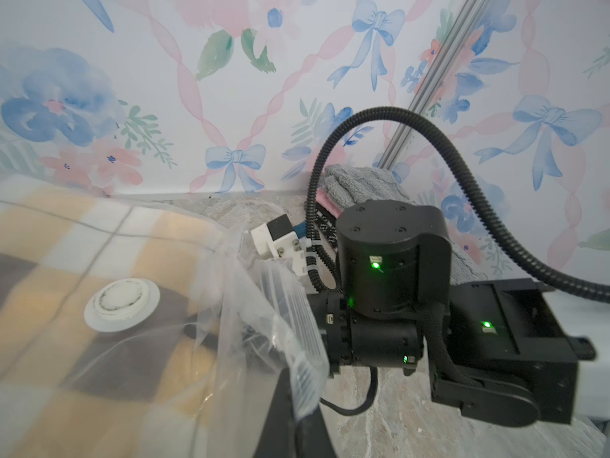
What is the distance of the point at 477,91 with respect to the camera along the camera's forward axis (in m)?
0.65

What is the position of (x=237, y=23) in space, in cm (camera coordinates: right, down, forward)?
(-11.5, -32.5, 43.3)

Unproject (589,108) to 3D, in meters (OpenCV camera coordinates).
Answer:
(0.537, -0.213, 0.509)

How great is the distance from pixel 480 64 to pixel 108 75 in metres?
0.78

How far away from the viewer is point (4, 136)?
363 mm

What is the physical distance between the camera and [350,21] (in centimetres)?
52.7

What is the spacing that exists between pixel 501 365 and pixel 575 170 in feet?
1.94

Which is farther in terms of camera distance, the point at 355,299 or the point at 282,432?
the point at 355,299

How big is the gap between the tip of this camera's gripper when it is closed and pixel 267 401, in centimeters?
12.9

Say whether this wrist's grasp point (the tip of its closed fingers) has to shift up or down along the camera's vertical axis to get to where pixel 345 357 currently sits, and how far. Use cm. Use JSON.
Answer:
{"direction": "down", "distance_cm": 4.3}

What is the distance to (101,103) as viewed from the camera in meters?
0.40

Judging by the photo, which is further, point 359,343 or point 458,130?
point 458,130

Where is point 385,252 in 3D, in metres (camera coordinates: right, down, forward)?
(0.049, 0.014, 0.159)

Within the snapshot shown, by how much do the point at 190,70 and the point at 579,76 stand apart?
0.73 meters

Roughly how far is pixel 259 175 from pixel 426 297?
1.780 feet

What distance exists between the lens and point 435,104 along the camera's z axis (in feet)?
2.41

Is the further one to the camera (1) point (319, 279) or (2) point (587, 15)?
(2) point (587, 15)

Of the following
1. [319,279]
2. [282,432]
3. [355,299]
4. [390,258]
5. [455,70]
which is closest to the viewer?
[282,432]

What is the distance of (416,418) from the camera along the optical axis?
377 mm

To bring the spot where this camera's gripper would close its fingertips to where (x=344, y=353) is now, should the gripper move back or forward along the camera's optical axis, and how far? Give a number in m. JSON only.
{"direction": "forward", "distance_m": 0.107}

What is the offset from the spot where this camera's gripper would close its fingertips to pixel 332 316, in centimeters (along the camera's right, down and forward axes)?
(2.5, 1.5, 11.5)

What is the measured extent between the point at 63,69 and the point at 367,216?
1.562ft

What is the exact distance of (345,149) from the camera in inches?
29.51

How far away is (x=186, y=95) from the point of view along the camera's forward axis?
45.8cm

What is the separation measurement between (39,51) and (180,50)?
0.18 meters

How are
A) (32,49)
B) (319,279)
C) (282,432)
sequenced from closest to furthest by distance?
(282,432)
(319,279)
(32,49)

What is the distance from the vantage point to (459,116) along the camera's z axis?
0.69m
